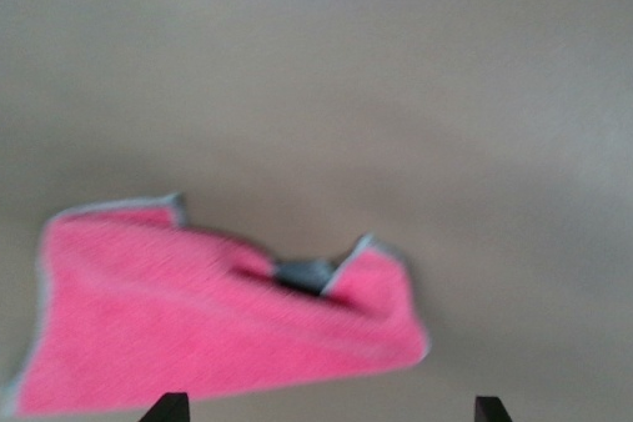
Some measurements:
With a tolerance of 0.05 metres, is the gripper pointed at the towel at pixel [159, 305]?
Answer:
no
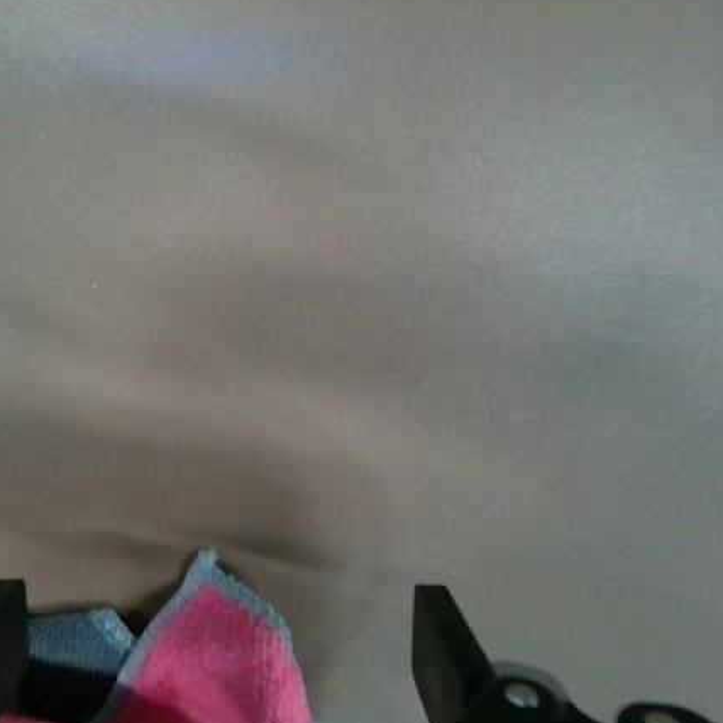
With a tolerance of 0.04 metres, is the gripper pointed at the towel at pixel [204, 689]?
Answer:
yes
